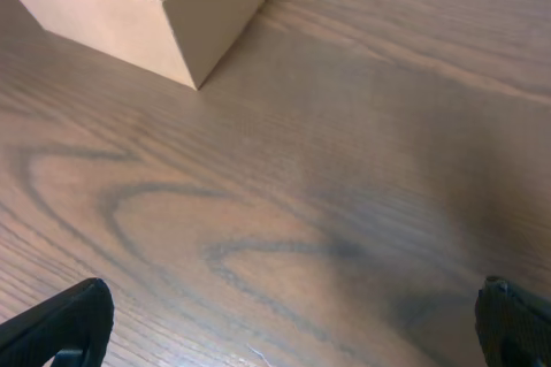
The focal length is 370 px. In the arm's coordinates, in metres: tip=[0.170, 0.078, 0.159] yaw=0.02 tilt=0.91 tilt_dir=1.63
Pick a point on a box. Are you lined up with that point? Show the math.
Box: pixel (170, 32)
Where the gripper would land if lowered straight down: (302, 343)
Error right in the image ≈ -0.095 m
Error up in the image ≈ 0.204 m
Image right, in the arm's axes = (cos(yaw), sin(yaw)) = (cos(0.02), sin(0.02)) = (1.000, 0.020)
Image up, in the arm's axes = (-sin(yaw), cos(yaw)) = (-0.020, 1.000)
Move = error right × image right + error up × image up = -0.095 × (1.000, 0.020) + 0.204 × (-0.020, 1.000) = (-0.099, 0.202) m
Goal = tip + move = (0.170, 0.078) + (-0.099, 0.202) = (0.071, 0.280) m
Length of the move = √((-0.099)² + 0.202²) = 0.225 m
Lined up (within 0.02 m)? 0.225 ≥ 0.02, so no
